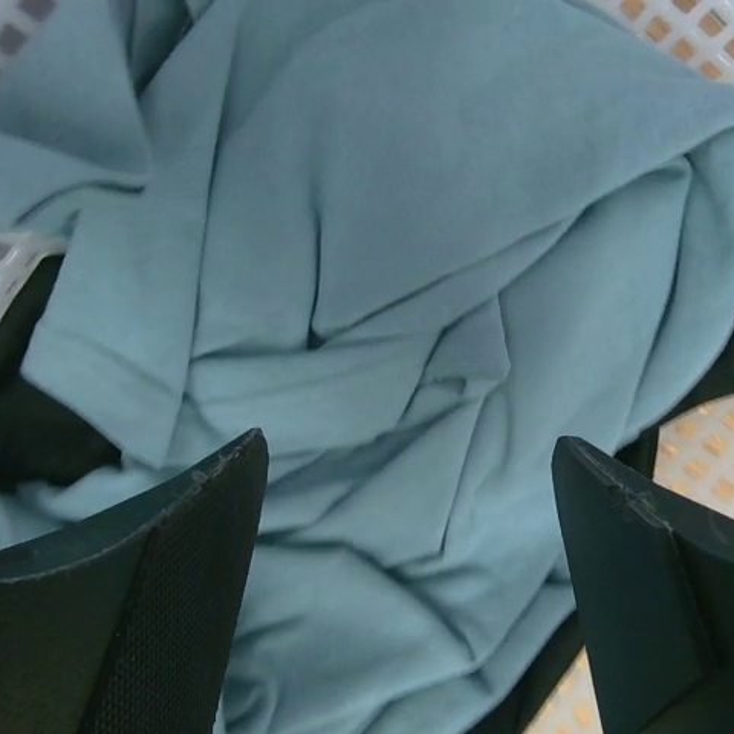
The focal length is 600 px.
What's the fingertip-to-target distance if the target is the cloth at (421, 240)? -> Roughly 56 mm
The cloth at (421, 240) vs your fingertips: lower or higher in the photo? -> Higher
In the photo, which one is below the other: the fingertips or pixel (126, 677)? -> Pixel (126, 677)
